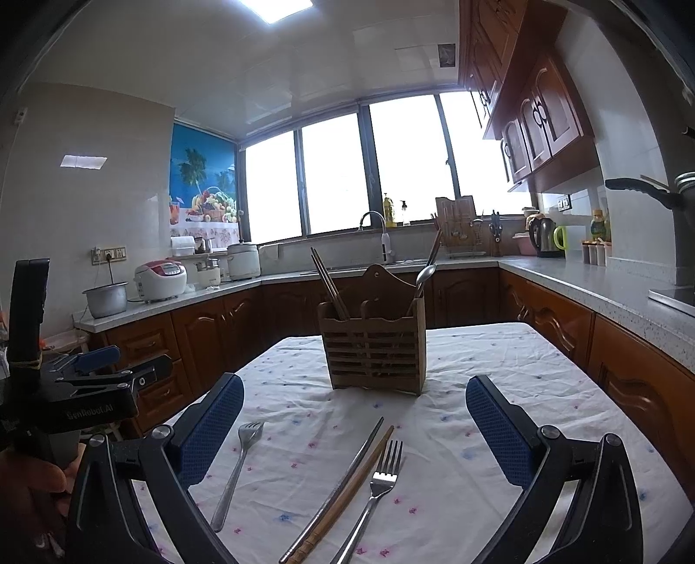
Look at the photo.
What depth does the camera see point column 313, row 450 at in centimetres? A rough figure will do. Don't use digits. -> twenty-four centimetres
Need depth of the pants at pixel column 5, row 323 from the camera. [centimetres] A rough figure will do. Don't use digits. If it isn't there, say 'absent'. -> absent
